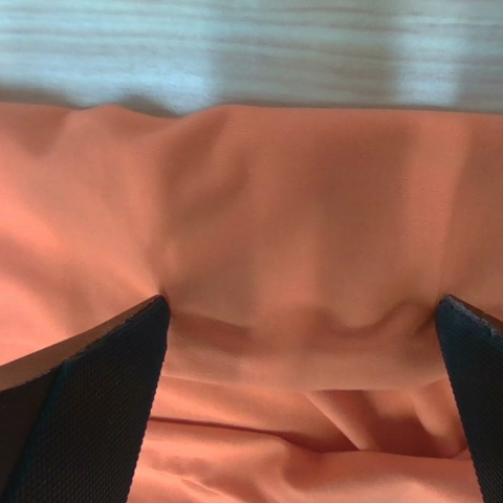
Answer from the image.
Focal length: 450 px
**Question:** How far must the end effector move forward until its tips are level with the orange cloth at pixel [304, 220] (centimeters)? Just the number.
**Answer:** 1.3

